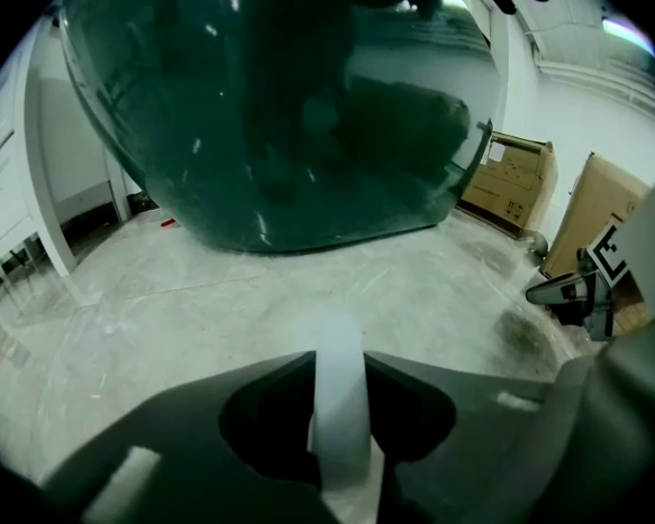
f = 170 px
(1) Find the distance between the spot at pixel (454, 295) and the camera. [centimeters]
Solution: 23.4 cm
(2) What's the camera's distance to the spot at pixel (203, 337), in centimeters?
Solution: 14.8 cm
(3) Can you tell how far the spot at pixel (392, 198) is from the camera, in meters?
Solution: 0.271 m
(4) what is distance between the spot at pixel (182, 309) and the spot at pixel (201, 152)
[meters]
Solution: 0.183 m
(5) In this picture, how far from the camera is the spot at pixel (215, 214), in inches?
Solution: 7.8 in
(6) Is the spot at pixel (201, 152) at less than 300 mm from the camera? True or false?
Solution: true
